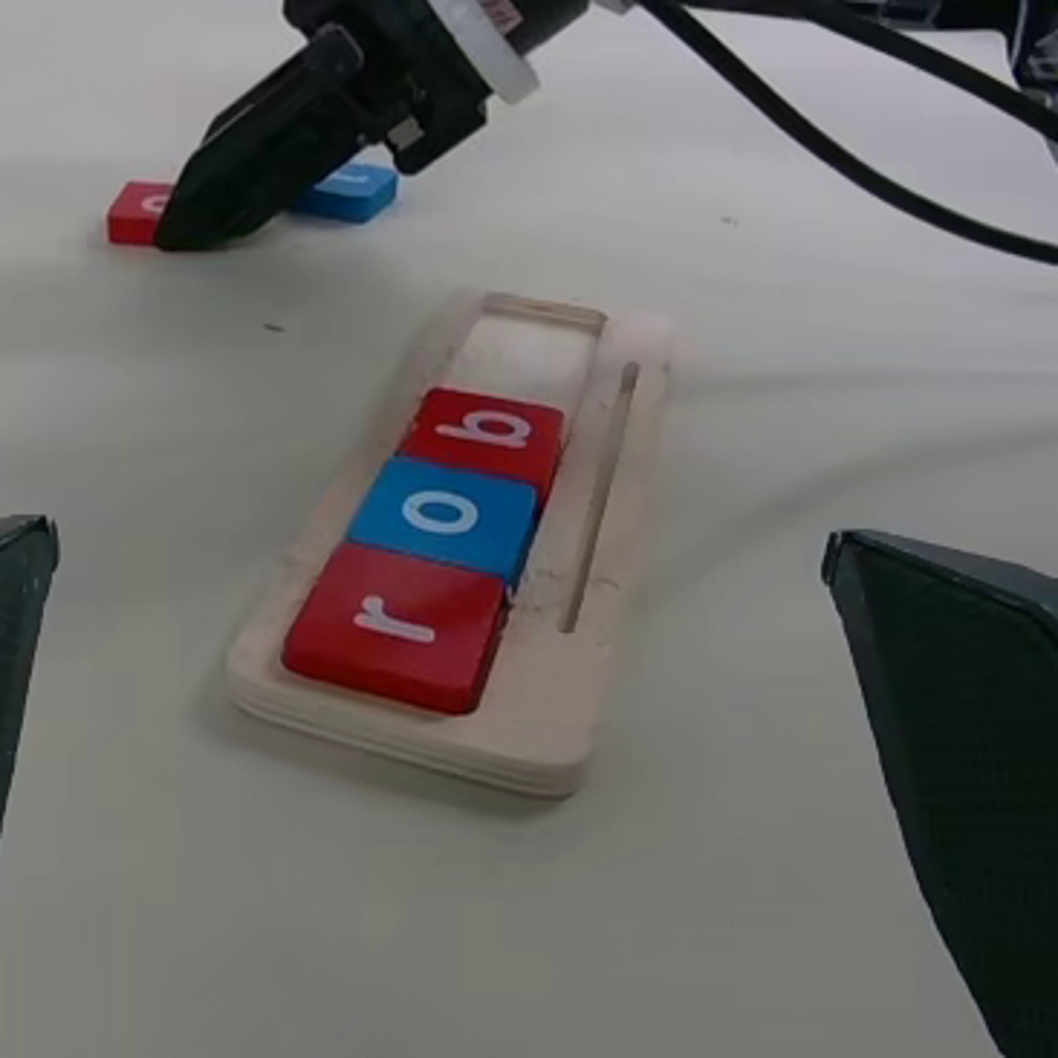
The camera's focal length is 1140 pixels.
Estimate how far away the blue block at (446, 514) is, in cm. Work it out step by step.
Actual span ≈ 3.4 cm
Edges: (371, 493), (530, 538)
Span in the image = √((530 - 371)² + (538 - 493)²) = 165 px
Depth = focal length · actual span / span in the image = 1140 · 3.4 / 165 = 23.5 cm
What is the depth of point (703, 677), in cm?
21.2
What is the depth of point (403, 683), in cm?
19.3
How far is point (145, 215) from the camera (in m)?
0.360
